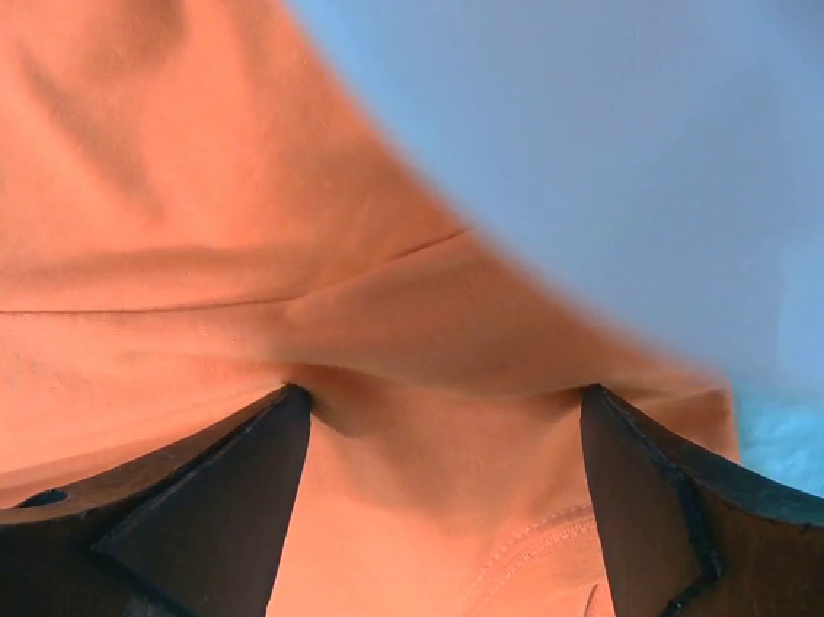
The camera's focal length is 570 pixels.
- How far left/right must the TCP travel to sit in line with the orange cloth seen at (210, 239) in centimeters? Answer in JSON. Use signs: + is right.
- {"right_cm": -5.3}
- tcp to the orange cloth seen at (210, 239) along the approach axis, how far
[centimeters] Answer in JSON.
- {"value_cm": 1.8}
